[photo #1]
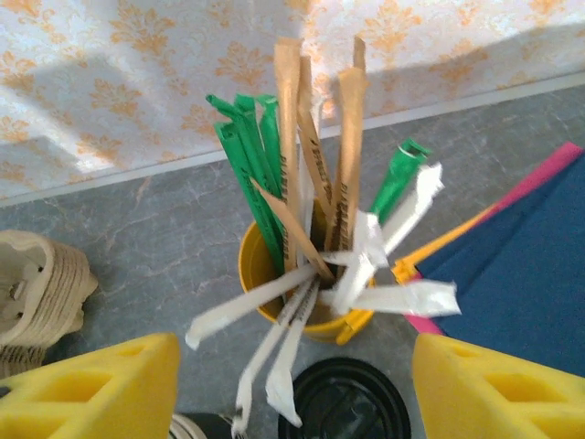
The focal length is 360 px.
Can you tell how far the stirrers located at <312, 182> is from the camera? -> From the lens, the stirrers located at <312, 182> are about 9.1 inches away.
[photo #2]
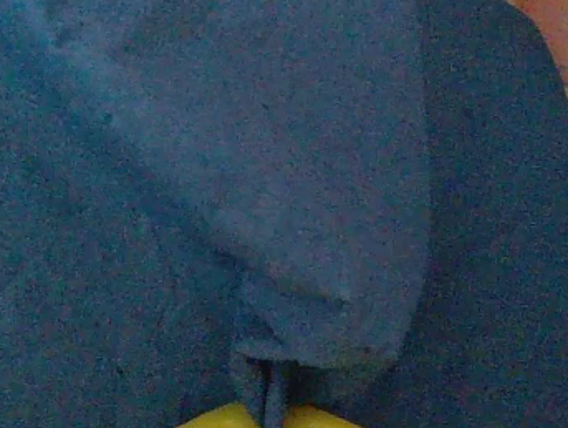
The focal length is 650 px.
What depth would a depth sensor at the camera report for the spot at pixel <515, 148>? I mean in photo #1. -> The distance between the lens and the spot at pixel <515, 148> is 14.2 inches.
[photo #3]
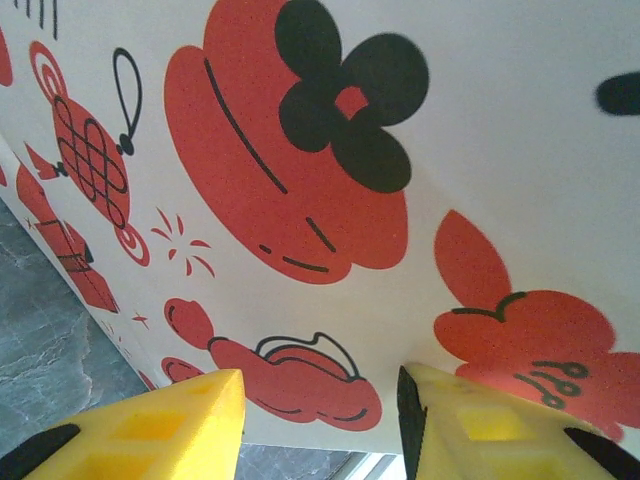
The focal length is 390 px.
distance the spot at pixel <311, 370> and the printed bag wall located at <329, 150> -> Straight-line distance, the spot at pixel <311, 370> to the printed bag wall located at <329, 150>: 2.7 inches.
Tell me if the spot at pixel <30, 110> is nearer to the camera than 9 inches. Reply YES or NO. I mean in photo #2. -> YES
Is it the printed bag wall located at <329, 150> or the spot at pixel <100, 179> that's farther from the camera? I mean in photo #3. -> For the printed bag wall located at <329, 150> versus the spot at pixel <100, 179>, the deeper object is the spot at pixel <100, 179>.
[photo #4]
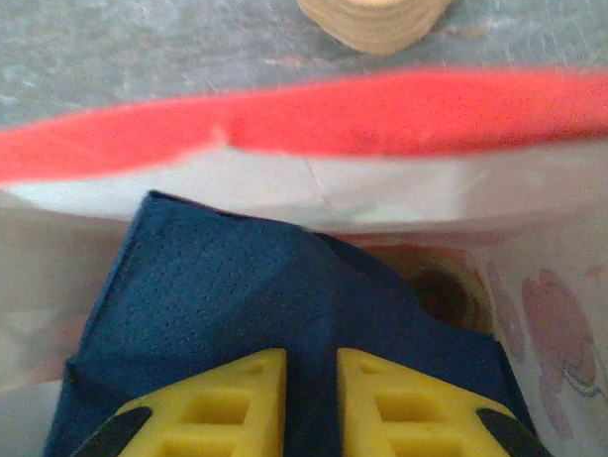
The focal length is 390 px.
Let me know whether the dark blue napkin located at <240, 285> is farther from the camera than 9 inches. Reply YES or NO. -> NO
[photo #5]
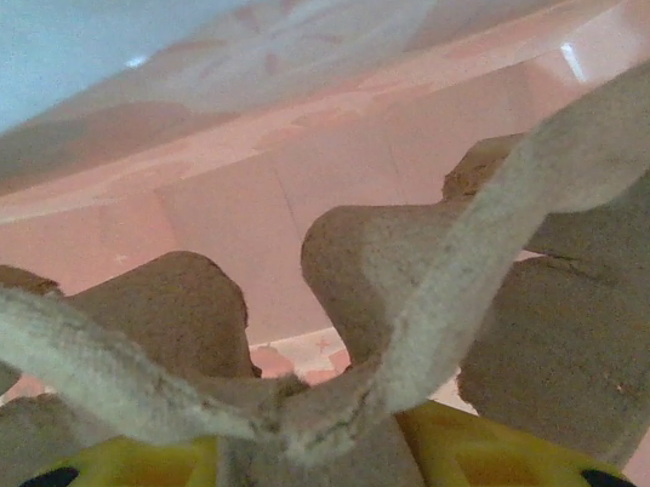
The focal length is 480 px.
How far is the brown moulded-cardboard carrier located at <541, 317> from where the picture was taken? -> Along the camera's viewing axis, the brown moulded-cardboard carrier located at <541, 317> is 4.4 inches out.
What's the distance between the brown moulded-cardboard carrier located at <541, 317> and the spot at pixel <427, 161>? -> The spot at pixel <427, 161> lies at a distance from the brown moulded-cardboard carrier located at <541, 317> of about 6.7 inches.
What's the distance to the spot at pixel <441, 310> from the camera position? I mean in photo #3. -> The camera is separated from the spot at pixel <441, 310> by 3.0 inches.
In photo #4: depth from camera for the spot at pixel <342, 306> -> The distance between the lens and the spot at pixel <342, 306> is 4.0 inches.
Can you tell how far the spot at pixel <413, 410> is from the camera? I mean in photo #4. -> The spot at pixel <413, 410> is at a depth of 2.8 inches.
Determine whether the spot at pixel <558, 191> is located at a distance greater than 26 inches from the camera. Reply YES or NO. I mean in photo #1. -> NO
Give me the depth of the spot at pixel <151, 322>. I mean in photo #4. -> By my estimate, the spot at pixel <151, 322> is 3.5 inches from the camera.
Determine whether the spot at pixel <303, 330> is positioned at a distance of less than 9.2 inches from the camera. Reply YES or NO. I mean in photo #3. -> YES
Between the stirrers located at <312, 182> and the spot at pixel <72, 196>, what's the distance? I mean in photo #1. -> The stirrers located at <312, 182> and the spot at pixel <72, 196> are 15.4 inches apart.
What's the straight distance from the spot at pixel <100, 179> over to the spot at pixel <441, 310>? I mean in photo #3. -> Going straight from the spot at pixel <100, 179> to the spot at pixel <441, 310> covers 4.3 inches.
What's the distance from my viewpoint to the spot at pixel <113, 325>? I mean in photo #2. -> The spot at pixel <113, 325> has a depth from the camera of 3.9 inches.
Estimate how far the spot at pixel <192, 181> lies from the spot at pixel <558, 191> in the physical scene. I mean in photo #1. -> Measured in 3D, the distance from the spot at pixel <558, 191> to the spot at pixel <192, 181> is 14.4 inches.
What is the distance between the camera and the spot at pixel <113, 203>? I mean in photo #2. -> Along the camera's viewing axis, the spot at pixel <113, 203> is 4.0 inches out.
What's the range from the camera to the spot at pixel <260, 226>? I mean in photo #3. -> The camera sees the spot at pixel <260, 226> at a depth of 3.5 inches.
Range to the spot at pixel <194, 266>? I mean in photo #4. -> The camera sees the spot at pixel <194, 266> at a depth of 3.6 inches.
